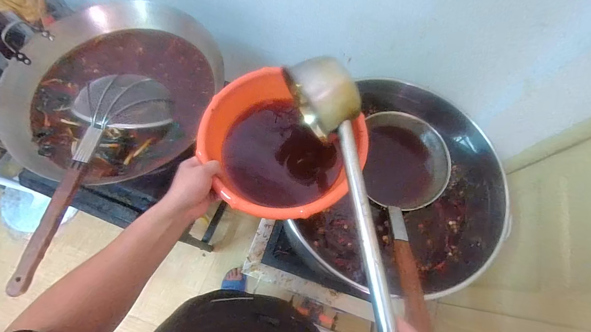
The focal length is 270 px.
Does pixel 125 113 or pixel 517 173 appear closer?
pixel 125 113

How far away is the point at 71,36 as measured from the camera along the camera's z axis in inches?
31.45

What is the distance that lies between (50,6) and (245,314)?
4.154 ft

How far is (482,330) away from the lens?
1033mm

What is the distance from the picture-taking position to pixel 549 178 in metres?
0.977

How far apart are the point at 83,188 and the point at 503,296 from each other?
4.925 feet

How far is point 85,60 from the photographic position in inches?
31.96

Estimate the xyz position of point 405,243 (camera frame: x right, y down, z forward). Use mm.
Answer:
(235, 167, 580)

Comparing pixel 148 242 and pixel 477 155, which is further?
pixel 477 155

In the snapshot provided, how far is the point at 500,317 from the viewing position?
0.996m

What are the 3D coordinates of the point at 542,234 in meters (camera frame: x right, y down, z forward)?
(0.861, 0.238, 0.944)

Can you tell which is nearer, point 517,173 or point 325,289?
point 325,289

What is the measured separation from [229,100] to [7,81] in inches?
25.85

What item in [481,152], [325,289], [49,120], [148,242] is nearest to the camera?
[148,242]

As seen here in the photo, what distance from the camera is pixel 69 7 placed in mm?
1004

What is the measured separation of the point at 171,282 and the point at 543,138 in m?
1.760

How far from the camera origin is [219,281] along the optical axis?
1.427m

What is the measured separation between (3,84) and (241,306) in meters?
0.860

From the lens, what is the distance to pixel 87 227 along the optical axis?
1550 mm

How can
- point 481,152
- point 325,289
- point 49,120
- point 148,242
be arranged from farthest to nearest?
point 325,289 → point 49,120 → point 481,152 → point 148,242

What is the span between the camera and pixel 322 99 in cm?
41.4

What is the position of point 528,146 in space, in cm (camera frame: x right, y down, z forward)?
(92.7, -7.9, 107.8)

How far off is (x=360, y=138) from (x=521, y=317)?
948 mm
